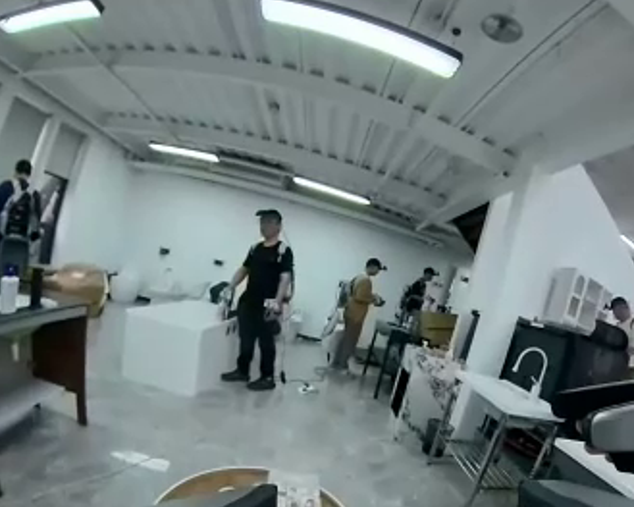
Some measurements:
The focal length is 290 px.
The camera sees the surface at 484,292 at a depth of 274 centimetres.
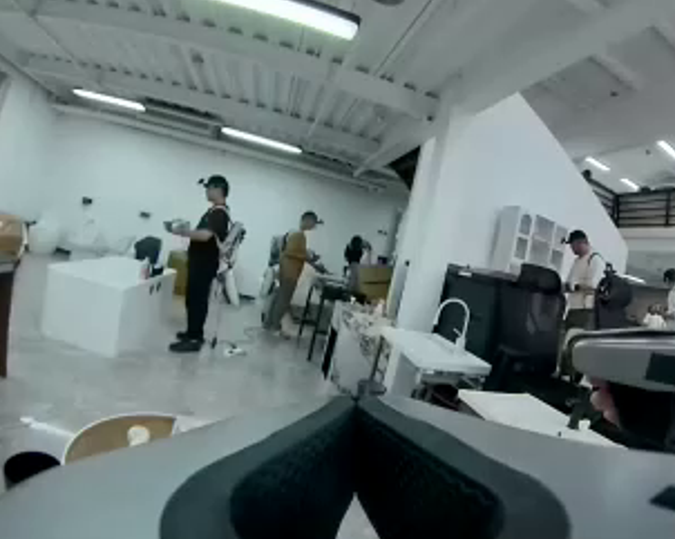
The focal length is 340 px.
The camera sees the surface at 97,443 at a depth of 102 centimetres.
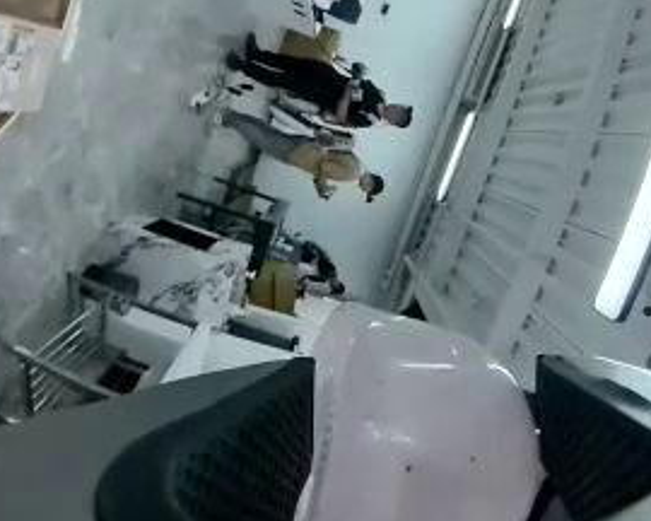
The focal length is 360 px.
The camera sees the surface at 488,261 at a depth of 348 centimetres.
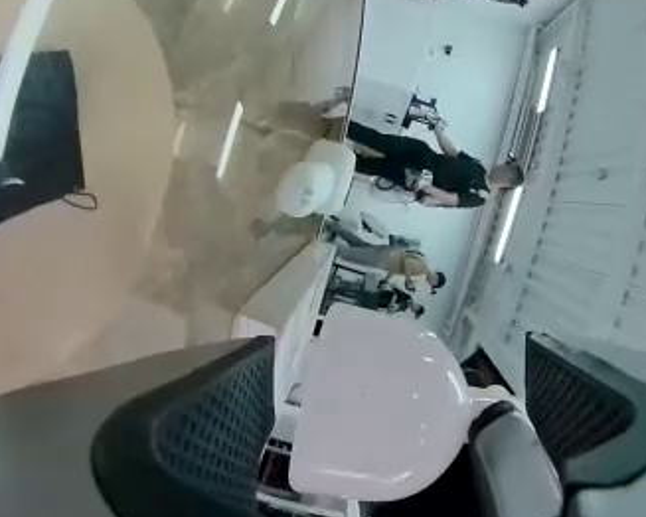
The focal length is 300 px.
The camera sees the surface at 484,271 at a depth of 465 centimetres.
